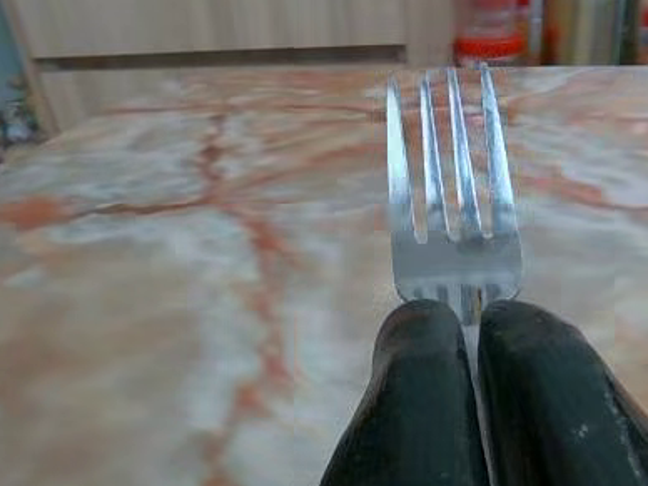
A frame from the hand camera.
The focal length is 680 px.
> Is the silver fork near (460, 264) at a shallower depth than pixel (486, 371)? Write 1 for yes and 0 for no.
0
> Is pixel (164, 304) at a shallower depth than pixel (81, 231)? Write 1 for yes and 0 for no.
1
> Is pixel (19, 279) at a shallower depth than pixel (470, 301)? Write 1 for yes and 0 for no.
0
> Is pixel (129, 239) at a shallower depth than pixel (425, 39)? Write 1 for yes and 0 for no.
1
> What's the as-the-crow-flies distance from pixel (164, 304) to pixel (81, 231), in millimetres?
About 122 mm apart.
